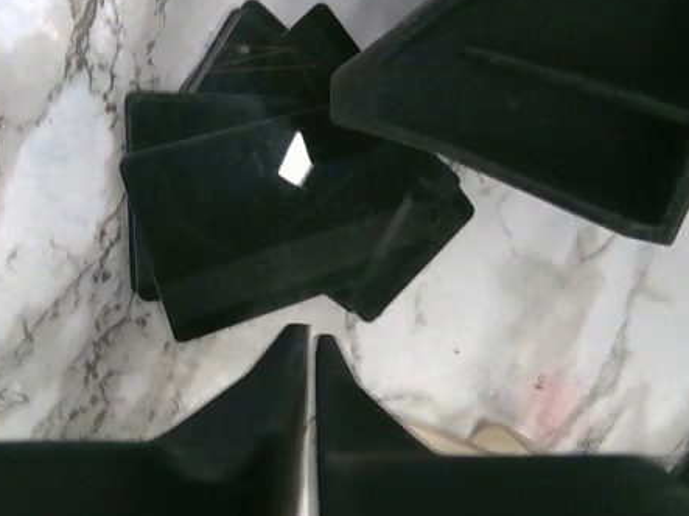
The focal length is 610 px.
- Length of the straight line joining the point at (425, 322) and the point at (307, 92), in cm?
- 8.8 cm
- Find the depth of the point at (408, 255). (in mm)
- 197 mm
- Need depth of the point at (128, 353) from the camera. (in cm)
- 17.2 cm
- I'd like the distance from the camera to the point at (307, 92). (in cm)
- 17.1 cm
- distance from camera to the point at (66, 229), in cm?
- 15.8 cm
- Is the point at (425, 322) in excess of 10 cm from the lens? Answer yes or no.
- Yes
